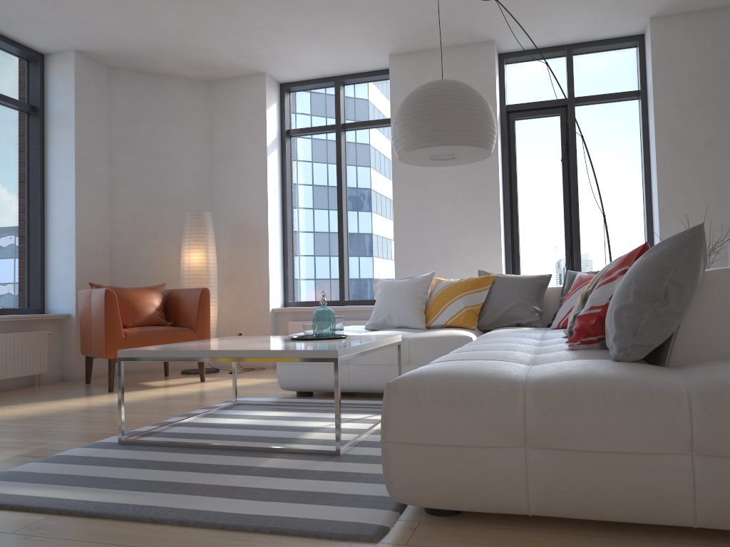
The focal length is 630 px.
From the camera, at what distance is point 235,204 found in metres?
6.50

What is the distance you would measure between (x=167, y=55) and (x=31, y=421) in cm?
370

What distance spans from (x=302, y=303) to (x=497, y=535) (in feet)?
16.4

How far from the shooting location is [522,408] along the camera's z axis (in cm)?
173

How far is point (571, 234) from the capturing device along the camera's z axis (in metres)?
5.94

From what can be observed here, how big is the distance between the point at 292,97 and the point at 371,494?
5533mm

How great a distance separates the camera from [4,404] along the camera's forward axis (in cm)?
430

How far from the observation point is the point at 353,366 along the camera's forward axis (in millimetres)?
4131

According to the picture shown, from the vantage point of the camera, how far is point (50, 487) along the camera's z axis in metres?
2.23

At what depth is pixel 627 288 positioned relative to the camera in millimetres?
2043

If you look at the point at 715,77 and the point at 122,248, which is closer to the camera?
the point at 715,77

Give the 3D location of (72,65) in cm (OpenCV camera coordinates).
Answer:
(-266, -190, 575)

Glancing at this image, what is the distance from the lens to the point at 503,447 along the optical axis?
1.74 metres

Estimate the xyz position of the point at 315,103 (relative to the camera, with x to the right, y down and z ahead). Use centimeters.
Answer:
(-53, -182, 678)

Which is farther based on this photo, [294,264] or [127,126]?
[294,264]

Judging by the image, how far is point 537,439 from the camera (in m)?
1.72

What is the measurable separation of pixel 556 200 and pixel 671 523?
4.69m

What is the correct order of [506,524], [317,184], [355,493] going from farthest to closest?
[317,184] > [355,493] > [506,524]

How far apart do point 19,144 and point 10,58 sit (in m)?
0.77

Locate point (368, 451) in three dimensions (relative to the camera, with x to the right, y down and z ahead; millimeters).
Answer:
(13, 748, 2648)

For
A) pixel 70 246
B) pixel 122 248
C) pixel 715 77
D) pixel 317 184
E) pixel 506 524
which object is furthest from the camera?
pixel 317 184

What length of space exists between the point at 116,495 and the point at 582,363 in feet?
5.17

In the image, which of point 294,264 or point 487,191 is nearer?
point 487,191
